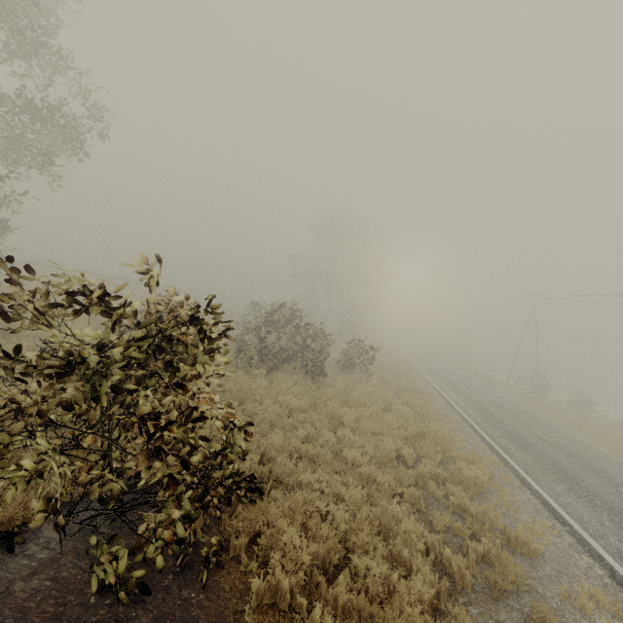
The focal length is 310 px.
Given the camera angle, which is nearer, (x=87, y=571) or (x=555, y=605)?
(x=87, y=571)

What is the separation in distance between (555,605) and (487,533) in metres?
1.19

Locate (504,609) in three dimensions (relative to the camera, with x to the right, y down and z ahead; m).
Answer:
(2.88, 4.45, 4.65)

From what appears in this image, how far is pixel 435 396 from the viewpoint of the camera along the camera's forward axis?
19.7 metres

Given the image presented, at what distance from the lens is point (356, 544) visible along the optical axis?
4.83 m

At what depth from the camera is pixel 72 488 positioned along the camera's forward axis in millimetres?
4781

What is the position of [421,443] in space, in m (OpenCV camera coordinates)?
(3.46, 4.13, 9.76)

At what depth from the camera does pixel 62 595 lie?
3537mm

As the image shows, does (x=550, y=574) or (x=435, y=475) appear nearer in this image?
(x=550, y=574)

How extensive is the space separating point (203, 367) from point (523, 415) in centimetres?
2219

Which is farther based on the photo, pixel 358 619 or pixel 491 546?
pixel 491 546

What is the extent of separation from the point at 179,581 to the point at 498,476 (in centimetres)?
932

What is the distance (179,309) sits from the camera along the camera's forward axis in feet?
12.9

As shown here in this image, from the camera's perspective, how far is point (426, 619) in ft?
13.7

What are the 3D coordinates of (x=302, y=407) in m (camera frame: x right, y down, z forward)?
(-0.32, 3.27, 10.62)

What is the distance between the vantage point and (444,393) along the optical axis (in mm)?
20609

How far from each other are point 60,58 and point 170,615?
64.0ft

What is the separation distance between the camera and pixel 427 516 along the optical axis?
665cm

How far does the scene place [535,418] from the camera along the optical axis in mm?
19938

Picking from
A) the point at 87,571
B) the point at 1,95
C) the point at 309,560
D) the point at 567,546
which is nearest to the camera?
the point at 87,571

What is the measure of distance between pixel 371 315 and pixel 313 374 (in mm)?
34130

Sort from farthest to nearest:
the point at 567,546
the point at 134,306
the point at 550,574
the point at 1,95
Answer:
the point at 1,95 > the point at 567,546 > the point at 550,574 > the point at 134,306
